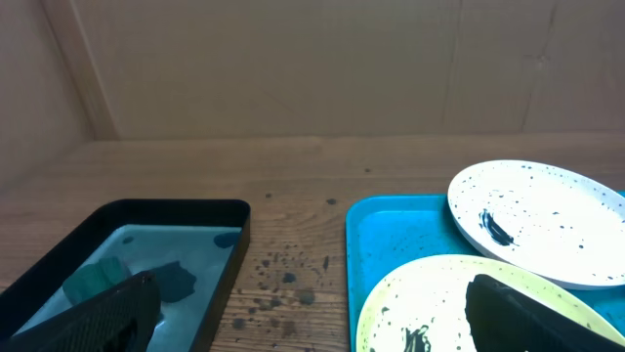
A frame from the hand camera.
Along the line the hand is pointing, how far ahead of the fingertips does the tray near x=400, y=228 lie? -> 23.2 cm
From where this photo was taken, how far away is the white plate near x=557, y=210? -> 35.3 cm
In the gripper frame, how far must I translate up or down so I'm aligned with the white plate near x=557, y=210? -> down 11.7 cm
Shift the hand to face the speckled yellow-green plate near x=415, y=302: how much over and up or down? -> right 9.0 cm, down 14.8 cm
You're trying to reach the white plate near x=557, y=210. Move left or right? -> right
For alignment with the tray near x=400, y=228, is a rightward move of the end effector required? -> yes
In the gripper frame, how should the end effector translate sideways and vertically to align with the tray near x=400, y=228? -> right 10.1 cm, down 14.2 cm
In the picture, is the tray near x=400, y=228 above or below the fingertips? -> above
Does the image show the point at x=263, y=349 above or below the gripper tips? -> below
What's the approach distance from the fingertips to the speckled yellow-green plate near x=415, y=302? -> 12.9 cm
